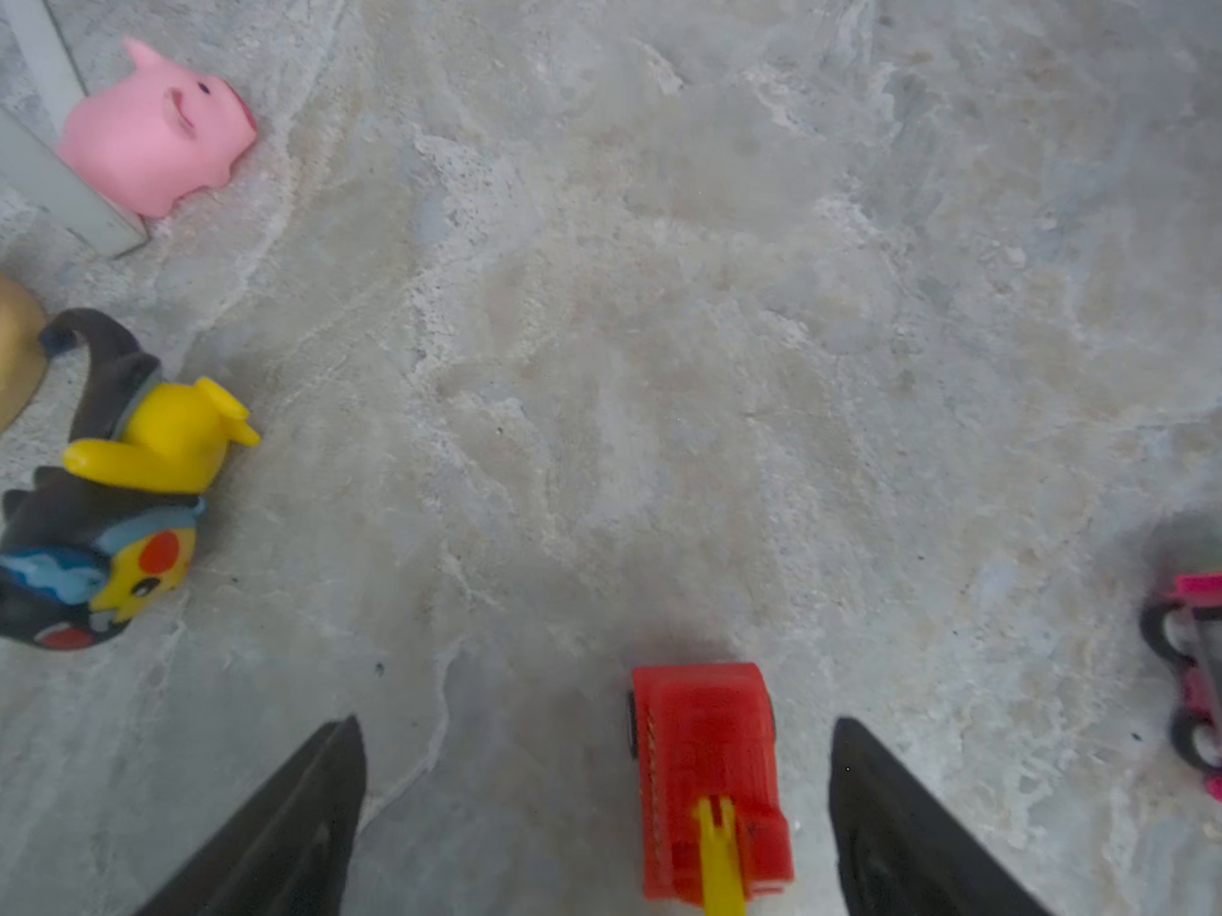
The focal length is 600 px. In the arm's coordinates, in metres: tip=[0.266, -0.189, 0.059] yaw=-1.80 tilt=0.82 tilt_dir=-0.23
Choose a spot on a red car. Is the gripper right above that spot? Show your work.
Red car: pixel (698, 709)
Going straight down, the gripper lands at: (586, 718)
Gap right in the picture ≈ 0.022 m
Gap up in the picture ≈ 0.003 m
Picture right, in the arm's axes = (cos(yaw), sin(yaw)) = (cos(-1.80), sin(-1.80)) = (-0.227, -0.974)
Picture up, in the arm's axes = (-sin(yaw), cos(yaw)) = (0.974, -0.227)
Move = gap right × picture right + gap up × picture up = 0.022 × (-0.227, -0.974) + 0.003 × (0.974, -0.227) = (-0.002, -0.022) m
Goal = tip + move = (0.266, -0.189) + (-0.002, -0.022) = (0.264, -0.211) m
Distance to move = √((-0.002)² + (-0.022)²) = 0.022 m
Lined up (within 0.02 m)? 0.022 ≥ 0.02, so no
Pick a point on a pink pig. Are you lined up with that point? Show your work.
Pink pig: pixel (153, 139)
Going straight down, the gripper lands at: (586, 718)
Gap right in the picture ≈ -0.117 m
Gap up in the picture ≈ 0.135 m
Picture right, in the arm's axes = (cos(yaw), sin(yaw)) = (cos(-1.80), sin(-1.80)) = (-0.227, -0.974)
Picture up, in the arm's axes = (-sin(yaw), cos(yaw)) = (0.974, -0.227)
Move = gap right × picture right + gap up × picture up = -0.117 × (-0.227, -0.974) + 0.135 × (0.974, -0.227) = (0.158, 0.083) m
Goal = tip + move = (0.266, -0.189) + (0.158, 0.083) = (0.424, -0.106) m
Distance to move = √(0.158² + 0.083²) = 0.178 m
Lined up (within 0.02 m)? 0.178 ≥ 0.02, so no
